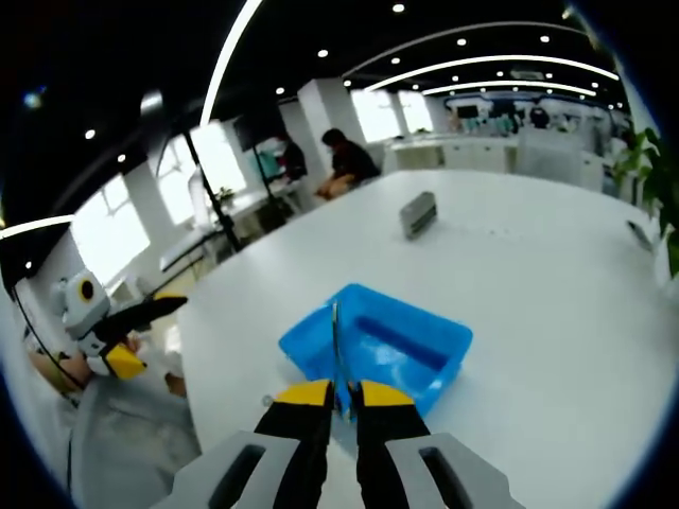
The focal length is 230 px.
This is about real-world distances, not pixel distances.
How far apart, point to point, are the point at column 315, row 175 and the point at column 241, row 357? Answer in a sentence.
The distance separating the point at column 315, row 175 and the point at column 241, row 357 is roughly 14.2 ft.
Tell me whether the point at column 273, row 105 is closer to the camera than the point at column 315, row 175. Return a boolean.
true
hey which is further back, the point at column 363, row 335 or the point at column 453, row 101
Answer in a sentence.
Of the point at column 363, row 335 and the point at column 453, row 101, the one with the larger depth is the point at column 453, row 101.
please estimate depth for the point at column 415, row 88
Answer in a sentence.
Along the camera's viewing axis, the point at column 415, row 88 is 14.2 ft out.
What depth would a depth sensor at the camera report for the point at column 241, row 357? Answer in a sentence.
In this image, the depth of the point at column 241, row 357 is roughly 1.0 ft.
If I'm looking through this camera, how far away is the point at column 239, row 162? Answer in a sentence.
From where the picture was taken, the point at column 239, row 162 is about 11.3 ft away.
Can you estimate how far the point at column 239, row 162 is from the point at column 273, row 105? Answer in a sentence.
distance from the point at column 273, row 105 to the point at column 239, row 162 is roughly 8.5 ft
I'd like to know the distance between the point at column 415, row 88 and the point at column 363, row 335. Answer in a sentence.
As the crow flies, the point at column 415, row 88 to the point at column 363, row 335 is 22.0 ft.
